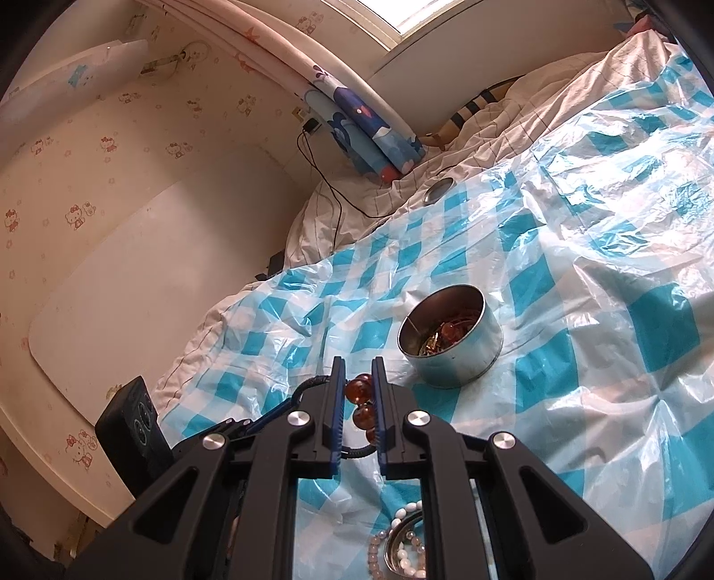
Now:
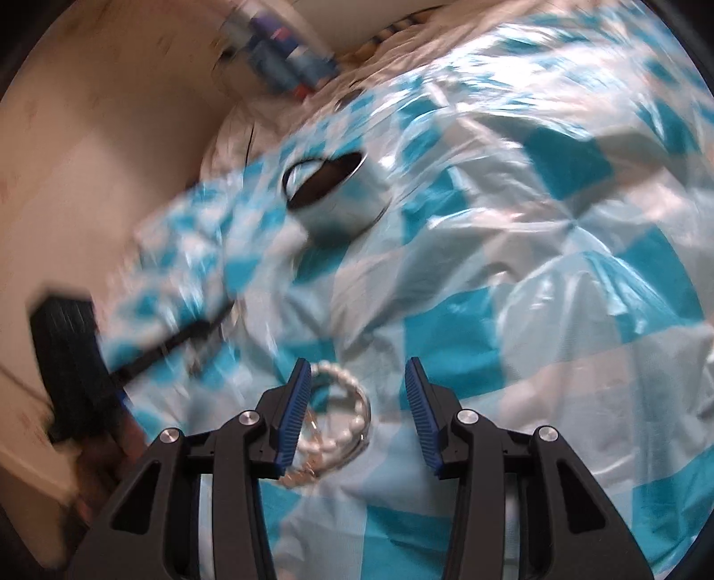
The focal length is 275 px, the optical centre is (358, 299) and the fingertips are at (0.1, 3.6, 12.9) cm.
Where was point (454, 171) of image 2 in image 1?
[570, 339]
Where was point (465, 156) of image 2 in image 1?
[578, 319]
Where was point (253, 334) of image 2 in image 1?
[360, 465]
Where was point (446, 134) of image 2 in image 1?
[560, 281]
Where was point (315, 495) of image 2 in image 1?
out of view
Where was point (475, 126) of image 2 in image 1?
[588, 278]
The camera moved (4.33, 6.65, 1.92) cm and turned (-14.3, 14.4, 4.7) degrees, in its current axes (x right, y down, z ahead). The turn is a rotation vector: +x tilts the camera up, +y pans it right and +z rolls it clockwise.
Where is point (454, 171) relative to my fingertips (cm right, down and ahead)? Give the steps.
Match in image 1: (570, 339)
Lens distortion: too large to triangulate
Depth ≈ 17.8 cm
Right of the camera ≈ 7.0 cm
Down from the camera ≈ -9.5 cm
From the fingertips = (right, down, depth) − fingertips = (7.0, -9.5, 17.8) − (0.1, 3.6, 12.9) = (6.9, -13.1, 4.9) cm
If I closed now, would that point be between the fingertips? no
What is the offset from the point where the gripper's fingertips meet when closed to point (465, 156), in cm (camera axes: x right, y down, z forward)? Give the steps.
Match in image 1: (578, 319)
Lens distortion: too large to triangulate
Depth ≈ 17.6 cm
Right of the camera ≈ 8.0 cm
Down from the camera ≈ -10.8 cm
From the fingertips = (right, down, depth) − fingertips = (8.0, -10.8, 17.6) − (0.1, 3.6, 12.9) = (7.9, -14.4, 4.7) cm
If I closed now, would that point be between the fingertips? no
